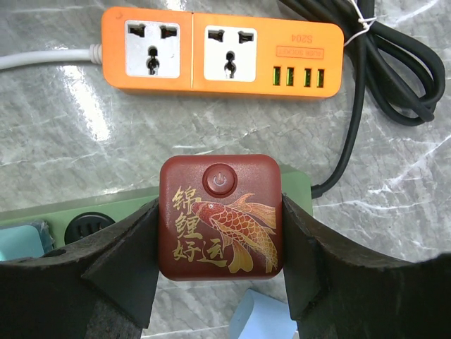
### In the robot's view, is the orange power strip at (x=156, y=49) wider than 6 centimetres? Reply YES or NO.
NO.

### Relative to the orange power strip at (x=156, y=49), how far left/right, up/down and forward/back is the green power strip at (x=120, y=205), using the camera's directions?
2.7 centimetres to the left, 10.2 centimetres down, 0.8 centimetres forward.

